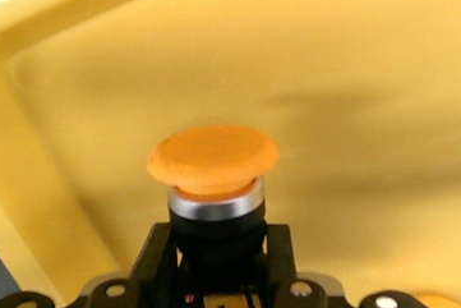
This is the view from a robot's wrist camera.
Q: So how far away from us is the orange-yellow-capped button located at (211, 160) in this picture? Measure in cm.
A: 14.5 centimeters
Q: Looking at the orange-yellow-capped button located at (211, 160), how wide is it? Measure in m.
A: 0.038 meters
